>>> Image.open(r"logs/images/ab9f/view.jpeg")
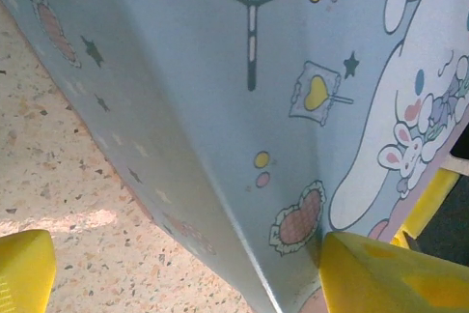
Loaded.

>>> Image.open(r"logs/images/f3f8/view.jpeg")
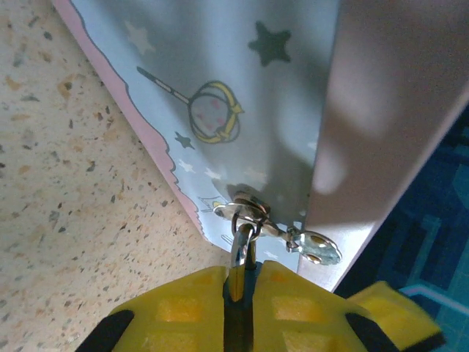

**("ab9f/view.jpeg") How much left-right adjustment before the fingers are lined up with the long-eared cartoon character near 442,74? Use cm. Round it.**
Just about 8 cm to the right.

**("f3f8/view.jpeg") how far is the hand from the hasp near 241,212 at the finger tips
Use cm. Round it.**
My estimate: 2 cm.

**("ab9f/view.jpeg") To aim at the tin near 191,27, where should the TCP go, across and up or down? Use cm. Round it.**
0 cm to the right and 6 cm up.

